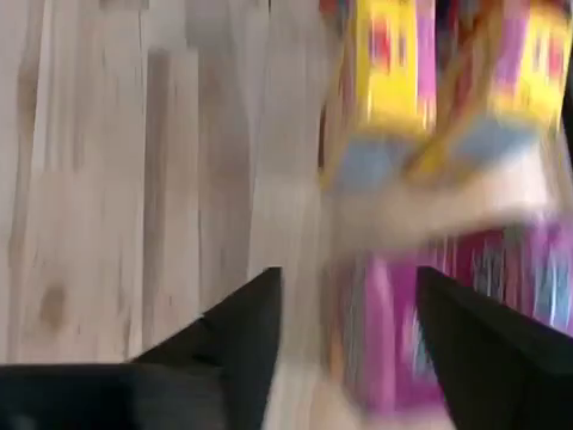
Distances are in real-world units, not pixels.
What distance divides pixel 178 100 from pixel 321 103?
0.130 m

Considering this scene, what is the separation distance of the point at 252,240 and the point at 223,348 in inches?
8.85

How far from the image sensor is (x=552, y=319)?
0.164 meters

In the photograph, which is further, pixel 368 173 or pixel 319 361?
pixel 319 361

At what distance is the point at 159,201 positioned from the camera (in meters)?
0.333

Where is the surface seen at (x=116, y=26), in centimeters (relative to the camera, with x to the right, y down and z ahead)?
(-15.2, -16.9, 36.1)

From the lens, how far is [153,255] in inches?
12.78

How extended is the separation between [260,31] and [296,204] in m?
0.185

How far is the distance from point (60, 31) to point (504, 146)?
37.4 centimetres

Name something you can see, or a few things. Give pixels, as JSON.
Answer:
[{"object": "magenta box", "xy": [501, 298]}]

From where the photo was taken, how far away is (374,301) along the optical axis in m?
0.161

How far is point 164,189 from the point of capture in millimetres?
335

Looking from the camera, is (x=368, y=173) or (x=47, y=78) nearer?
(x=368, y=173)

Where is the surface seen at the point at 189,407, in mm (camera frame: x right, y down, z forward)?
(-11, 23, 47)

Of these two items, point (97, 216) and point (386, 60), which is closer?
point (386, 60)

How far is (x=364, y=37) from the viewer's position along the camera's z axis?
0.187 meters

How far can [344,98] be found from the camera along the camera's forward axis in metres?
0.219

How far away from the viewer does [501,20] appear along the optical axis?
0.199m
